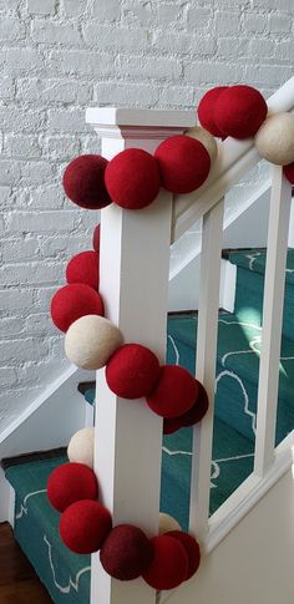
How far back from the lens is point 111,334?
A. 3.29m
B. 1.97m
B
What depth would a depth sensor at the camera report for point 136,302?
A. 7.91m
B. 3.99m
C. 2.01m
C
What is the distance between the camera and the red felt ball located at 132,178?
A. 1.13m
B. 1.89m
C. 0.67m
B
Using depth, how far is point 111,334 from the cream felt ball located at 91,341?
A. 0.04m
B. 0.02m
A
